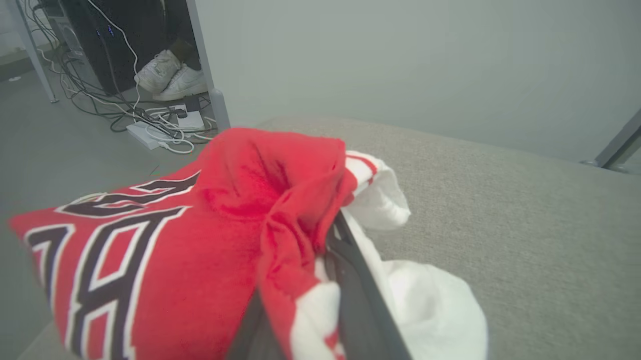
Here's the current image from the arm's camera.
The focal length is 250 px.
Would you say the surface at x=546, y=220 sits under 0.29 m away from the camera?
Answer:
yes
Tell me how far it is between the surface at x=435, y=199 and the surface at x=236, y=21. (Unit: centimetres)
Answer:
Looks like 62.8 cm.
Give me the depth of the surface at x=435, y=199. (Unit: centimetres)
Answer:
The camera is 22.2 cm from the surface at x=435, y=199.
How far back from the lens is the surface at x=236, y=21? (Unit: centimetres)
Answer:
Looks like 57.8 cm.
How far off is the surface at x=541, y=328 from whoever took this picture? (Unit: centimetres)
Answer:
About 14.0 cm.
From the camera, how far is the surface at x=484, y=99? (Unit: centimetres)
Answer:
Roughly 52.2 cm.
